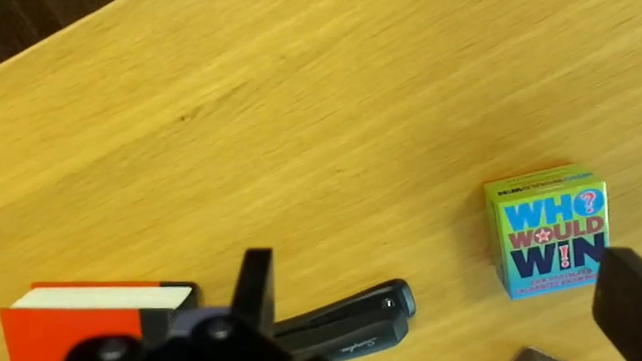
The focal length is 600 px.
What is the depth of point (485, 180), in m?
0.533
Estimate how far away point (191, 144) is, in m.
0.516
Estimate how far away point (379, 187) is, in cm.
53.4
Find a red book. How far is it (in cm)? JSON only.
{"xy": [64, 314], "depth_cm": 52.6}
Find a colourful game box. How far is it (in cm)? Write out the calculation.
Position in the image: (546, 204)
Opposite edges: (539, 172), (564, 287)
Apparent size = √((564 - 539)² + (287 - 172)²) = 118 px
True size ≈ 10.1 cm
Depth = focal length · true size / apparent size = 600 · 10.1 / 118 = 51.4 cm
